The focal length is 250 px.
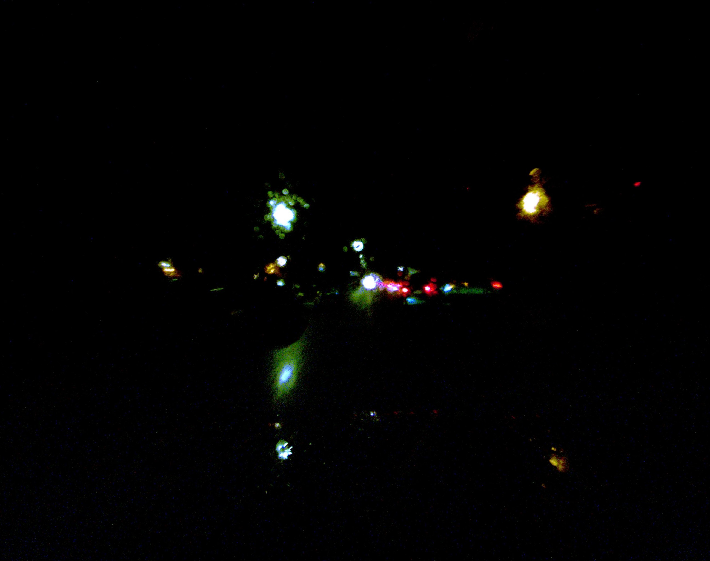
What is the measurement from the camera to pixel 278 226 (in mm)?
58478

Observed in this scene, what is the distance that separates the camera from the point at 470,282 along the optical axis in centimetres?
2339

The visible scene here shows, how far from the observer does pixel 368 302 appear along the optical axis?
18607mm

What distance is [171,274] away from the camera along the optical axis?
5896 cm

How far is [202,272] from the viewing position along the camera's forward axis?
58.9m

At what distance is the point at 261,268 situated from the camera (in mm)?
57422

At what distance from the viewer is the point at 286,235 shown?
5656cm

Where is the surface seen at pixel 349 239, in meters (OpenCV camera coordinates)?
(-1.44, -10.00, 56.59)

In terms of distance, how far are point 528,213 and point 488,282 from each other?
13.2 m

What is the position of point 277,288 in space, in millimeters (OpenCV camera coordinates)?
(-2939, 211, 9322)

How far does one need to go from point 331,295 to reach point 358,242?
3377 cm

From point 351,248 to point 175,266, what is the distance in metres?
41.8

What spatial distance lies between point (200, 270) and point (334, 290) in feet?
162

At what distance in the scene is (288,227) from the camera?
194 feet

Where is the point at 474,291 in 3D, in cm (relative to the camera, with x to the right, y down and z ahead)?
(1040, 70, 2205)

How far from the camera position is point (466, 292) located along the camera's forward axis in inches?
875
